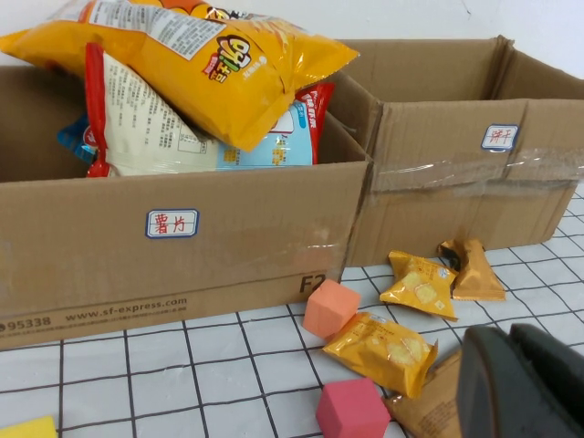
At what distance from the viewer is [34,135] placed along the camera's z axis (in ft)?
1.773

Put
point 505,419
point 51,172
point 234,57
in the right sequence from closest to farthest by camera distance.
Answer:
point 505,419, point 234,57, point 51,172

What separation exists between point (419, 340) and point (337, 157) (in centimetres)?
17.7

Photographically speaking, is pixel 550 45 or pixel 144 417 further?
pixel 550 45

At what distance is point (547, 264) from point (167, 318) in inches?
17.24

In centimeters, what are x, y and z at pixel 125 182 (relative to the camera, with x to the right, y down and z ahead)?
(-11.4, -3.0, 38.5)

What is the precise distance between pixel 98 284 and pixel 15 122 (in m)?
0.205

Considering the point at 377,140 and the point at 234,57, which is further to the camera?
the point at 377,140

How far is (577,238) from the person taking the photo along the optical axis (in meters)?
0.699

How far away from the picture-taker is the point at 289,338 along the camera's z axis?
1.622 ft

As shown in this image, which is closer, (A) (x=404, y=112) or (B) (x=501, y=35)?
(A) (x=404, y=112)

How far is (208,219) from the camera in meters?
0.430

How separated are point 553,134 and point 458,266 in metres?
0.163

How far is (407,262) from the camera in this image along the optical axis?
569 millimetres

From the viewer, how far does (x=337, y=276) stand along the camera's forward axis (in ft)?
1.744

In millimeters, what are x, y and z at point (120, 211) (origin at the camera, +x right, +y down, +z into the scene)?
(-120, -11, 397)

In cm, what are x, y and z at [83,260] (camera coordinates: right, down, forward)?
(-15.3, 2.5, 41.2)

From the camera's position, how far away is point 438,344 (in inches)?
19.93

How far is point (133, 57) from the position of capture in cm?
42.0

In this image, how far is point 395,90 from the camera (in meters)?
0.672

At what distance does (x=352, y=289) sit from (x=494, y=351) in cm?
46.5

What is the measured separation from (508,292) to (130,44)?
1.456 feet

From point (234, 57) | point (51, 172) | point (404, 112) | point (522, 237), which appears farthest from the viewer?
point (522, 237)
